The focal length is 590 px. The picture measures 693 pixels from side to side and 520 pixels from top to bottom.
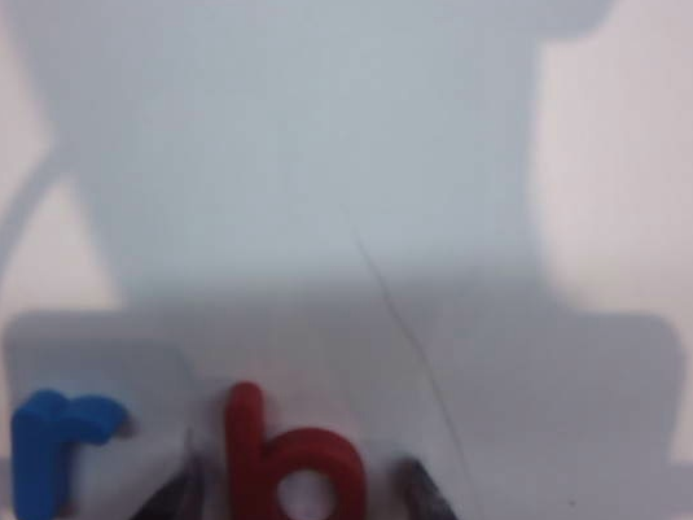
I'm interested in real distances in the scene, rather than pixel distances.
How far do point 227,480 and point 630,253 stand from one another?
7.7 centimetres

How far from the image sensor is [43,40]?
8.6cm

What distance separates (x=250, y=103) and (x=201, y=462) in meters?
0.062

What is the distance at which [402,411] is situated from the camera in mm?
101

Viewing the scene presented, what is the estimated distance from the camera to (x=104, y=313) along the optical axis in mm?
97

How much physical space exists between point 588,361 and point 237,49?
7.4 cm

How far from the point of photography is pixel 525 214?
0.300 feet

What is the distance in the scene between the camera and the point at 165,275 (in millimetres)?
95

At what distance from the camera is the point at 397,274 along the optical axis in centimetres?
9.4

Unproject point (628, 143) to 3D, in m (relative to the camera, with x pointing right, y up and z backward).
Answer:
(0.043, 0.018, -0.088)

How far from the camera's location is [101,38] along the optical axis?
8.5cm

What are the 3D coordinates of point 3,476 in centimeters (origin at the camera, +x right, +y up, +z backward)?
(-6.0, -3.8, -10.6)

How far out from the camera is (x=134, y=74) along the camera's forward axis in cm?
8.7

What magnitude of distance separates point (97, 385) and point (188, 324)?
19 mm

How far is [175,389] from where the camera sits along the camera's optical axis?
10.1cm

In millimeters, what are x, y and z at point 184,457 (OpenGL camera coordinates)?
(-28, -34, -104)

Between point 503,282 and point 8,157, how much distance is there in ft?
0.259

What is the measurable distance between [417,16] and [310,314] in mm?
49
